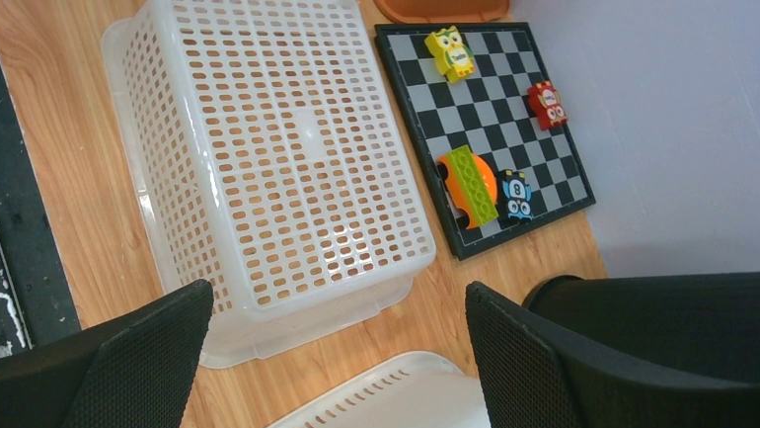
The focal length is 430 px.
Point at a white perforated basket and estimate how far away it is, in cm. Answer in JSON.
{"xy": [272, 177], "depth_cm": 34.0}
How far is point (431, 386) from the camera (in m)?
0.411
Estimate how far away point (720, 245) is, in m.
0.561
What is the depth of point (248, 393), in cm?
39.2
